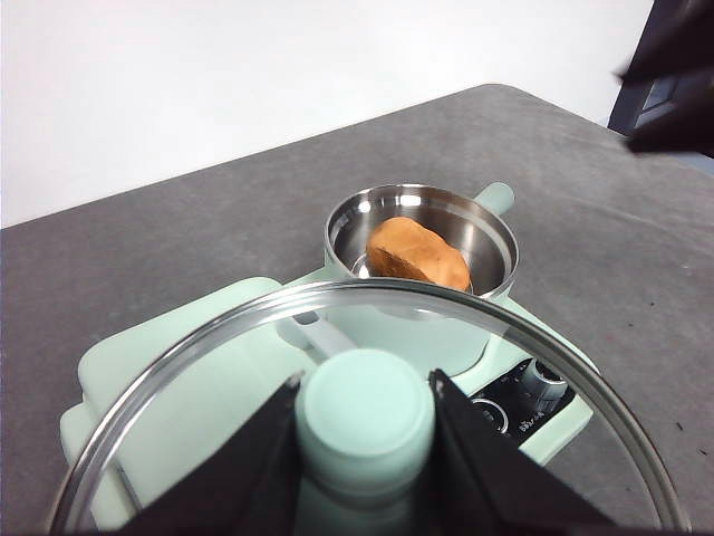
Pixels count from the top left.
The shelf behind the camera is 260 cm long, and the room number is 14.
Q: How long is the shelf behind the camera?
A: The shelf is 260 cm long.
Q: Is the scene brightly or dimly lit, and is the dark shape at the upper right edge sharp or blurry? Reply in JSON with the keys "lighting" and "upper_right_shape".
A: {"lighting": "bright", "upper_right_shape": "blurry"}
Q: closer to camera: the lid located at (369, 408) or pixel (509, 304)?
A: lid located at (369, 408)
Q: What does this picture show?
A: A gripper holds a glass lid by its round knob in front of a mint-green cooking appliance, with an orange-brown lump in a metal-lined pot, all on a dark grey surface.
